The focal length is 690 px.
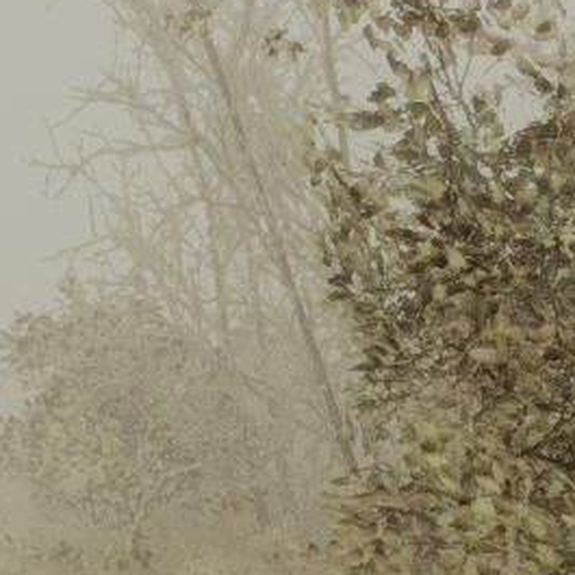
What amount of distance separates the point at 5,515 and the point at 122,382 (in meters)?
5.09

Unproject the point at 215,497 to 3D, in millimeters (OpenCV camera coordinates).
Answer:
(-1021, 2604, 9322)

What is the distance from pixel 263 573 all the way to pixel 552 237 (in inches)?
238

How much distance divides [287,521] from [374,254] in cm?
623

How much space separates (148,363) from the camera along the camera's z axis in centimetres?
793

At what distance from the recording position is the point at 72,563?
8848 mm

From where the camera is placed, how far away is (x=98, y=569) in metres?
8.75

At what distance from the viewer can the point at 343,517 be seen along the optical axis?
490 cm

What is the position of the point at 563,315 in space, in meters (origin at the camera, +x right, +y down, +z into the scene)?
(1.48, 0.11, 4.47)

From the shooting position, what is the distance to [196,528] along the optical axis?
32.4 ft

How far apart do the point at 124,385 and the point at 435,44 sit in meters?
6.48

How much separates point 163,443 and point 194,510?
246cm

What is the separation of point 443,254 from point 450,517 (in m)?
1.19

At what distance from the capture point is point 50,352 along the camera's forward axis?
312 inches

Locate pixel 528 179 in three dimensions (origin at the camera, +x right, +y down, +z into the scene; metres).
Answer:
(1.20, -0.60, 3.97)

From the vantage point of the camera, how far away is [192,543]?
9642 mm

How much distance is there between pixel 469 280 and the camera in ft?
10.6

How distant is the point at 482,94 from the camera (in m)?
3.61
